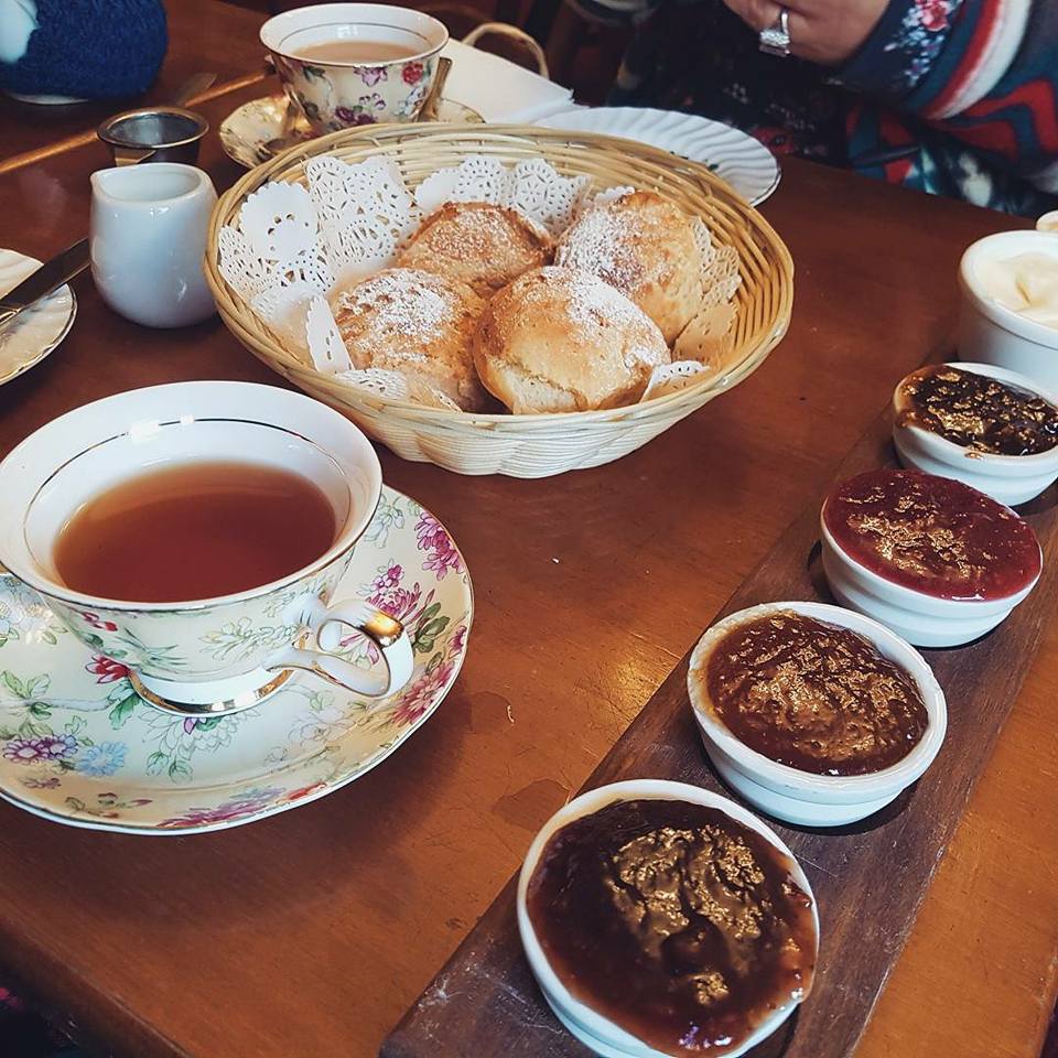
I need the width of the white ramekin at (808, 785). (Unit: m) Digits only. Answer: 0.069
I need the width of the scone at (564, 345). (Unit: m) Digits only. Answer: 0.076
Next: overall length of the floral saucer at (272, 138). (Unit: m) Digits only. Answer: 0.140
